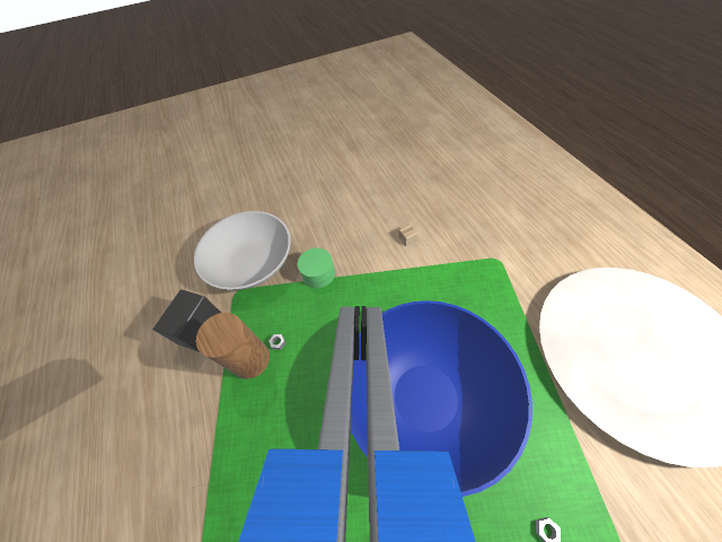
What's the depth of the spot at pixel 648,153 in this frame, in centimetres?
~155.9 centimetres

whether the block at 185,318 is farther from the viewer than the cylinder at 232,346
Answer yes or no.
Yes

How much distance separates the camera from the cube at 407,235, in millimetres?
~430 millimetres

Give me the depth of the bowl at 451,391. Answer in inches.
~13.1 inches

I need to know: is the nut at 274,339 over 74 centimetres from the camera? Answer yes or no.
No

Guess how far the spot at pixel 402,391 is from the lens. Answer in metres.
~0.336 metres

